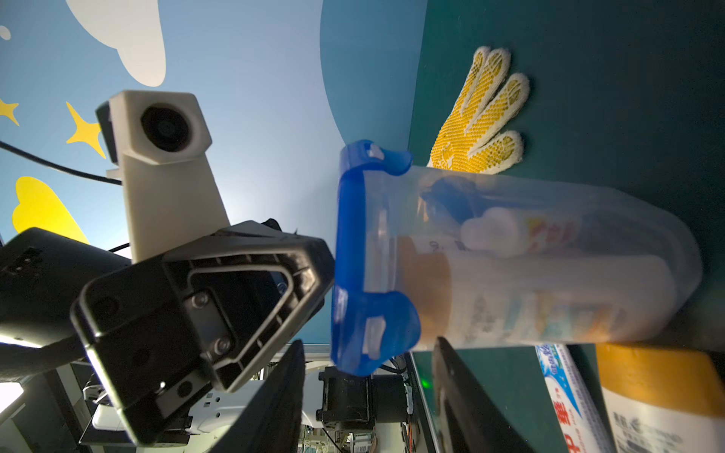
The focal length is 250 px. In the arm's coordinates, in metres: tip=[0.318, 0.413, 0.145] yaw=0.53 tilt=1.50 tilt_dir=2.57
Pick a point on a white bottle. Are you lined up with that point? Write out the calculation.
White bottle: pixel (530, 298)
Spot straight below the gripper: (364, 357)
Offset right in the picture ≈ 0.023 m
Offset up in the picture ≈ 0.016 m
Picture right, in the arm's axes = (cos(yaw), sin(yaw)) = (cos(0.53), sin(0.53)) = (0.863, 0.506)
Picture up, in the arm's axes = (-sin(yaw), cos(yaw)) = (-0.506, 0.863)
Move = offset right × picture right + offset up × picture up = 0.023 × (0.863, 0.506) + 0.016 × (-0.506, 0.863) = (0.012, 0.025) m
Target = tip + move = (0.318, 0.413) + (0.012, 0.025) = (0.330, 0.438) m
Distance to move = √(0.012² + 0.025²) = 0.028 m
Lined up (within 0.02 m)? 0.028 ≥ 0.02, so no
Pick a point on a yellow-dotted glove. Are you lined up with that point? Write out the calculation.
Yellow-dotted glove: pixel (482, 117)
Spot straight below the gripper: (364, 357)
Offset right in the picture ≈ -0.029 m (measured parallel to the ground, though from here the point appears right of the landing spot)
Offset up in the picture ≈ 0.207 m
Picture right, in the arm's axes = (cos(yaw), sin(yaw)) = (cos(0.53), sin(0.53)) = (0.863, 0.506)
Picture up, in the arm's axes = (-sin(yaw), cos(yaw)) = (-0.506, 0.863)
Move = offset right × picture right + offset up × picture up = -0.029 × (0.863, 0.506) + 0.207 × (-0.506, 0.863) = (-0.130, 0.164) m
Target = tip + move = (0.318, 0.413) + (-0.130, 0.164) = (0.188, 0.577) m
Distance to move = √((-0.130)² + 0.164²) = 0.209 m
Lined up (within 0.02 m)? 0.209 ≥ 0.02, so no
